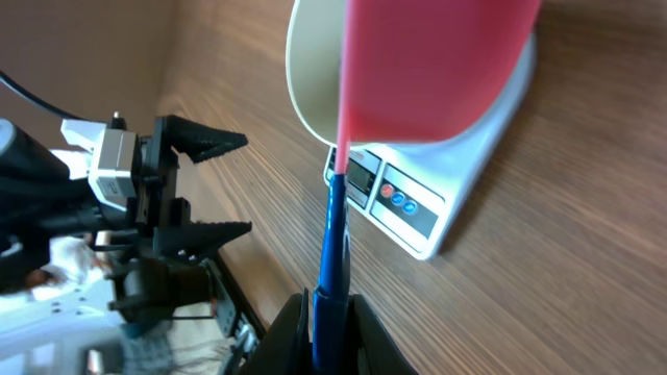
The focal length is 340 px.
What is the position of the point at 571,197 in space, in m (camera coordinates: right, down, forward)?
(0.161, 0.007, 0.223)

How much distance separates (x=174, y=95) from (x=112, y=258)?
47.2cm

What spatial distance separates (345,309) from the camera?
75 millimetres

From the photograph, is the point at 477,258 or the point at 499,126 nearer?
the point at 499,126

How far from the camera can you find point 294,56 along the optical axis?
28.3 centimetres

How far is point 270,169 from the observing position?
49.4 cm

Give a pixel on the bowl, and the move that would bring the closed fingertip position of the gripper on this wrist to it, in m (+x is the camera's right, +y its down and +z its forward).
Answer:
(311, 99), offset (-0.016, -0.108, 0.187)

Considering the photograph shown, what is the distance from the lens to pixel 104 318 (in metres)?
0.448

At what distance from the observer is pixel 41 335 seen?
42.9cm

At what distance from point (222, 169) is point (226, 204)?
0.066 m

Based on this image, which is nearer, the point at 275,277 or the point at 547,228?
the point at 547,228

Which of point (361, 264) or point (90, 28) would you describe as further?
point (90, 28)

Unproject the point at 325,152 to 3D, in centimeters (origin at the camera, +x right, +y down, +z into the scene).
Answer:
(-0.5, -4.1, 40.5)

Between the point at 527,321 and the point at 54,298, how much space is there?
21.25 inches

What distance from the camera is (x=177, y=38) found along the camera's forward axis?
799mm

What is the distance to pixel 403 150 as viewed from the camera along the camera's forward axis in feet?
0.956

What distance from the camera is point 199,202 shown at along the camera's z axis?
0.693 metres

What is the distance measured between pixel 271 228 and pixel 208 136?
191 mm
